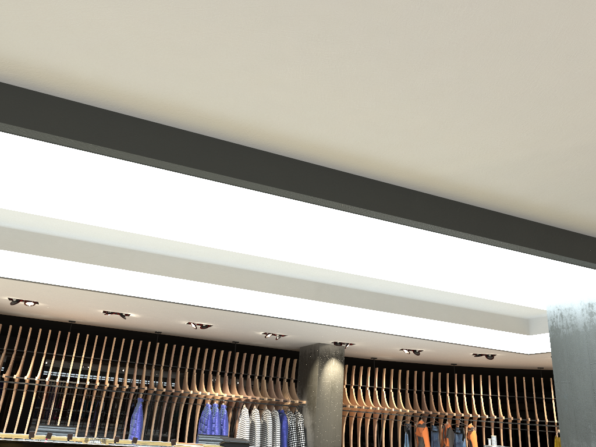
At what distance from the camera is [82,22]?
7.72 feet

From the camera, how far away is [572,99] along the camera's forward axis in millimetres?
2633

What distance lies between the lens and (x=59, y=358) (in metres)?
16.6

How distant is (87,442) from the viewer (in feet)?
19.3

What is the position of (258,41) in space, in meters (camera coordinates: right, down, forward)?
(-0.18, -0.80, 2.39)

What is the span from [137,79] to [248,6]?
33.8 inches

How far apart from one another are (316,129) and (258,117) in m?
0.35

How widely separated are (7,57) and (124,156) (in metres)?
0.77

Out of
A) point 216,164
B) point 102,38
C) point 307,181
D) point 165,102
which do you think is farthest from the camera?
point 307,181

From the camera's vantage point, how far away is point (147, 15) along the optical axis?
228cm

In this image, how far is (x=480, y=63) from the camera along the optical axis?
242cm

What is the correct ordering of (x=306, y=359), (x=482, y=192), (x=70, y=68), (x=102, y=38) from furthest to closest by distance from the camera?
(x=306, y=359) > (x=482, y=192) > (x=70, y=68) > (x=102, y=38)

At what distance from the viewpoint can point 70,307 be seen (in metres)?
9.50

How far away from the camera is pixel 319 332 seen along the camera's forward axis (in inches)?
397

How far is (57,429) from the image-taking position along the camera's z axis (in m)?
6.93

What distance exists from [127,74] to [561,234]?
139 inches

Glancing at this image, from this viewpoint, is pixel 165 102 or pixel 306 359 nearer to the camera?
pixel 165 102

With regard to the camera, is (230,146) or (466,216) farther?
(466,216)

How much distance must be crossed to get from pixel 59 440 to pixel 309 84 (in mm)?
5210

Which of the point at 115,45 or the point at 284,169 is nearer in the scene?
the point at 115,45

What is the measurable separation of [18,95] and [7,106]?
9cm

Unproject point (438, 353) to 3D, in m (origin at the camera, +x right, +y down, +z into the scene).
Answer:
(3.18, 3.13, 11.66)

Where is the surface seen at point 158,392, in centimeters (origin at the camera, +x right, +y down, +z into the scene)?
(-296, 378, 1096)
